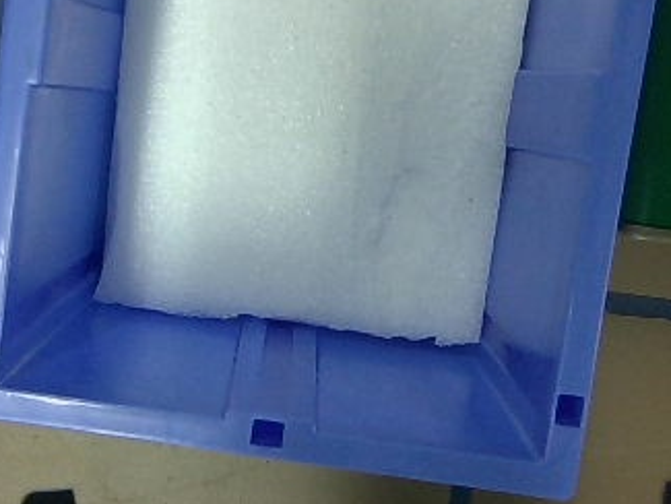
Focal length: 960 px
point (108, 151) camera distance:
15.8 inches
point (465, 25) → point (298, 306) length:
5.5 inches
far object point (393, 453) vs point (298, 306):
point (298, 306)
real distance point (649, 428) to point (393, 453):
7.8 inches
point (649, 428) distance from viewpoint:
18.3 inches
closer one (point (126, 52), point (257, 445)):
point (257, 445)
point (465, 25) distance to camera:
15.7 inches
